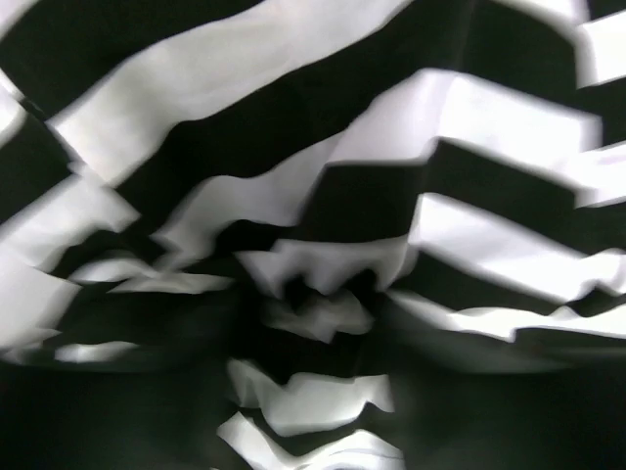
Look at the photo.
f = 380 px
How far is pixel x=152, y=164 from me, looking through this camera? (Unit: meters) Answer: Approximately 0.106 m.
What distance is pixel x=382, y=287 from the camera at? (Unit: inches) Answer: It's 5.0 in away.
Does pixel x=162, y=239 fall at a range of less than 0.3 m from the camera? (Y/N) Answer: Y
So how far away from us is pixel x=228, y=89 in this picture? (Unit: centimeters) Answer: Pixel x=228, y=89 sits about 9.7 cm away.
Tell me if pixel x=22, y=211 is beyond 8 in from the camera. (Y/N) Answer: N
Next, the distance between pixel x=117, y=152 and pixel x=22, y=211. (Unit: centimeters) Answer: approx 3.5 cm
